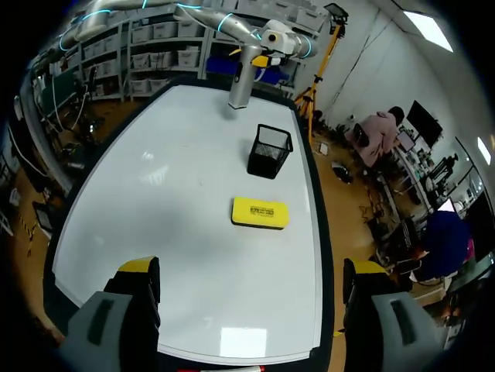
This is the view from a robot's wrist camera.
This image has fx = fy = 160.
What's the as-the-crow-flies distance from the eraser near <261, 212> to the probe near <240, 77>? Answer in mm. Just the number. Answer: 327
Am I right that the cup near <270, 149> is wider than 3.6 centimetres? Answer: yes
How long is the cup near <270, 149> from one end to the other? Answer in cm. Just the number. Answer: 12.0
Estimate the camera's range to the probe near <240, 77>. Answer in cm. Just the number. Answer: 33.8
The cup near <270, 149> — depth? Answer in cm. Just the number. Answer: 32.5
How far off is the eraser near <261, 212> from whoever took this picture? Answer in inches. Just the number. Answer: 11.9
